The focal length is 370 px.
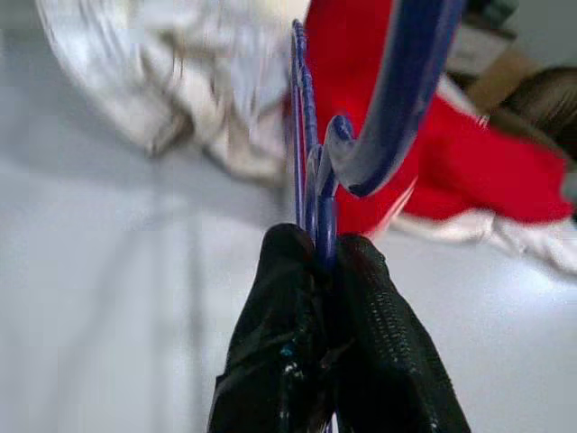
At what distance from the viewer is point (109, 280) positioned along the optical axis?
200 mm

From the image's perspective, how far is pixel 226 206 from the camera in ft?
0.863

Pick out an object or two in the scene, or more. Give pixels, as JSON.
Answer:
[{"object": "thin blue hanger", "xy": [310, 171]}]

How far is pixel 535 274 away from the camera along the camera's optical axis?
1.252 ft

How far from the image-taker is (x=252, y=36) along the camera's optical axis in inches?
10.51

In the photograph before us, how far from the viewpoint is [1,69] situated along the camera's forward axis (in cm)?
24.9

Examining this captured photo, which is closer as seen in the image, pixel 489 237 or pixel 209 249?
pixel 209 249

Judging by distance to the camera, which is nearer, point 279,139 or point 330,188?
point 330,188

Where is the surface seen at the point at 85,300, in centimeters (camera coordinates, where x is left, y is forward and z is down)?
(10.6, 18.9, 4.6)

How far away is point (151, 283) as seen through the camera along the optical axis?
0.209 meters

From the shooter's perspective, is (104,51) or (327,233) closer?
(327,233)

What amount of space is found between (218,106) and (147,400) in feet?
0.592

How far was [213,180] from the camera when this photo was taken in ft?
0.889

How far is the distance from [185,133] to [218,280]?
0.382ft

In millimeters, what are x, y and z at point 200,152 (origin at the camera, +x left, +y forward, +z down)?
(68, 281, -46)

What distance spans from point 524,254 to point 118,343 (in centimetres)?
39.8

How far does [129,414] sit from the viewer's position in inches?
6.69

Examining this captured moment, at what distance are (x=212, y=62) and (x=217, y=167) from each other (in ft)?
0.244
